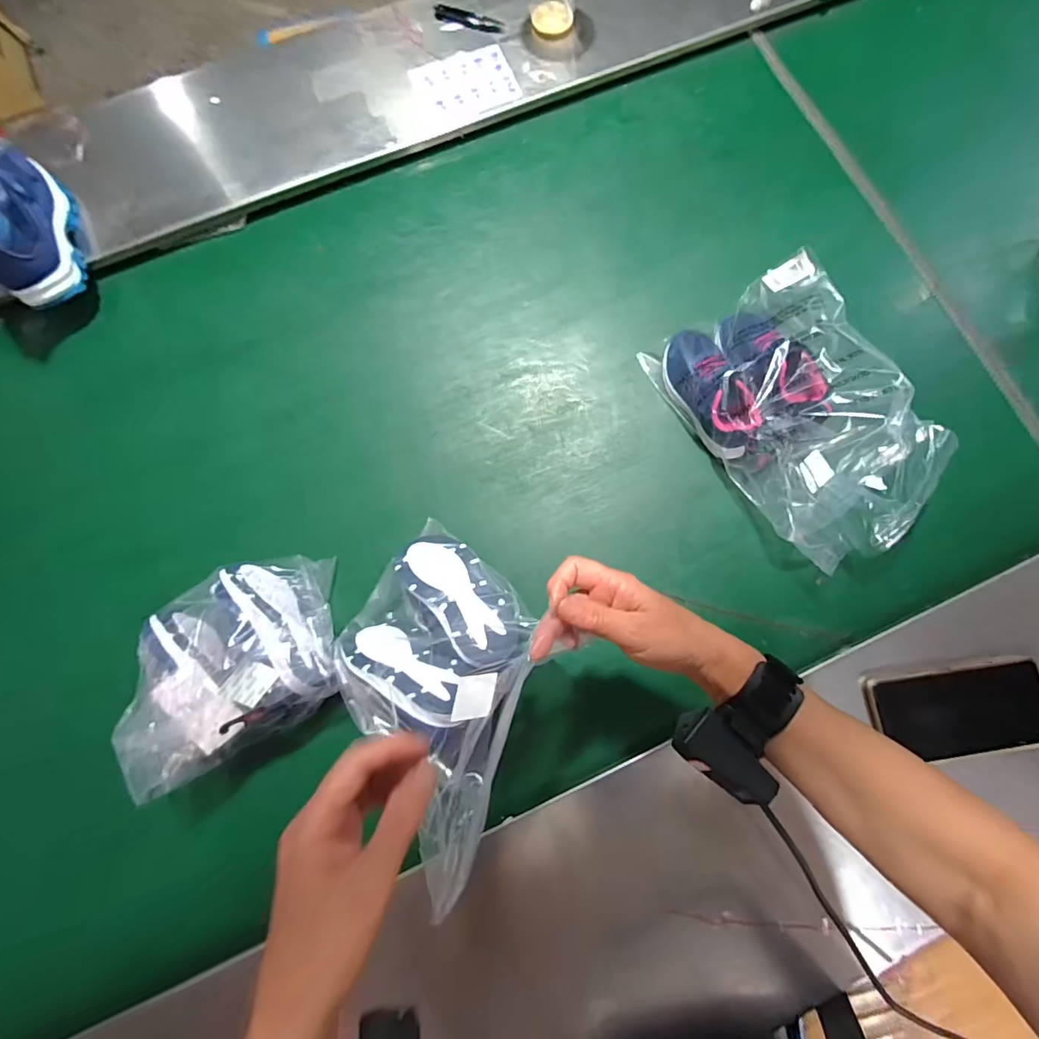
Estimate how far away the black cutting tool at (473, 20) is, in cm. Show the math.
Opposite edges: (433, 10), (504, 29)
True span across the line of sight ~ 10.4 cm
Apparent span = sqrt((504 - 433)**2 + (29 - 10)**2) = 73 px
Focal length ~ 480 px
Depth = focal length * true span / apparent span = 480 * 10.4 / 73 = 68.4 cm
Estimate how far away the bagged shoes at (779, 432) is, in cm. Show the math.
Opposite edges: (729, 314), (903, 538)
True span across the line of sight ~ 31.1 cm
Apparent span = sqrt((903 - 729)**2 + (538 - 314)**2) = 284 px
Depth = focal length * true span / apparent span = 480 * 31.1 / 284 = 52.6 cm
